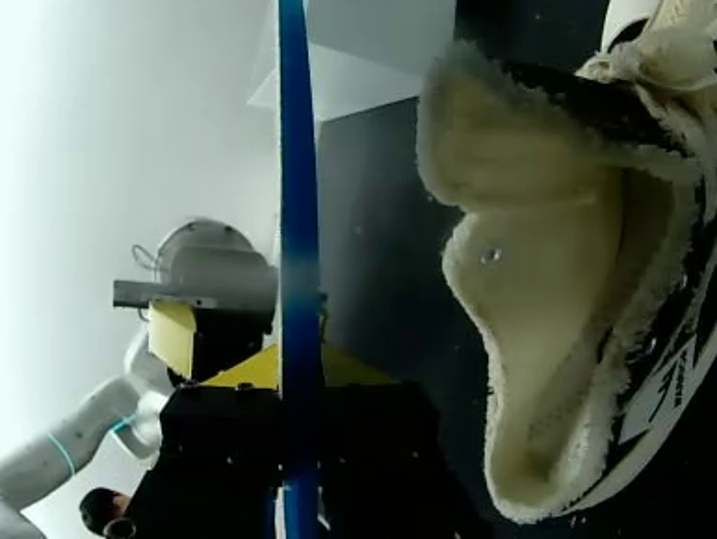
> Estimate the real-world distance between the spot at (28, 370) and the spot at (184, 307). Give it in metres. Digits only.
1.696
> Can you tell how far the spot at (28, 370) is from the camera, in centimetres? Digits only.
122.1
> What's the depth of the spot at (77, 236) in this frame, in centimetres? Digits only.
124.7
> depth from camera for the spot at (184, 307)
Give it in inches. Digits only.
8.8
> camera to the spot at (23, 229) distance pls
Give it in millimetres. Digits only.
1150
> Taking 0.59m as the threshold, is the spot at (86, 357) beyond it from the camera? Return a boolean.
True
